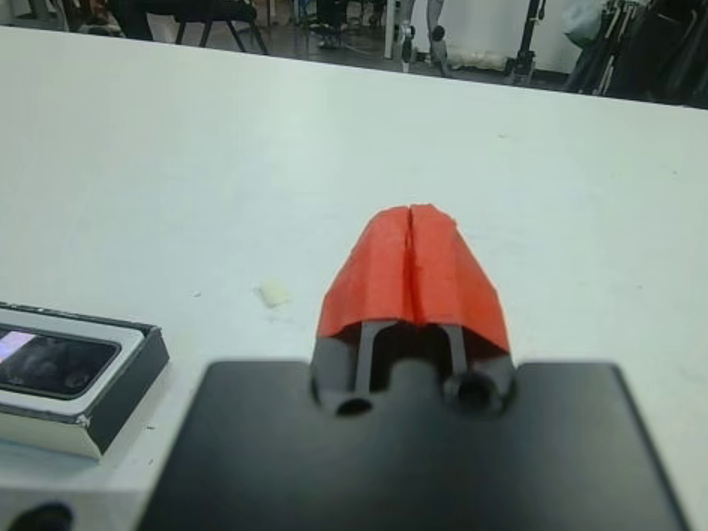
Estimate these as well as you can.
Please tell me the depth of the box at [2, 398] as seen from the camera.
17 cm from the camera.
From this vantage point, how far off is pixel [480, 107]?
It's 52 cm away.
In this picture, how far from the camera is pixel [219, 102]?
Looks like 50 cm.
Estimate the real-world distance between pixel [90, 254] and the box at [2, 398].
Best guess: 13 cm.
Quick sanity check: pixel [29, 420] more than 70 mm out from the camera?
Yes.
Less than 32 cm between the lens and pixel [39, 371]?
Yes.
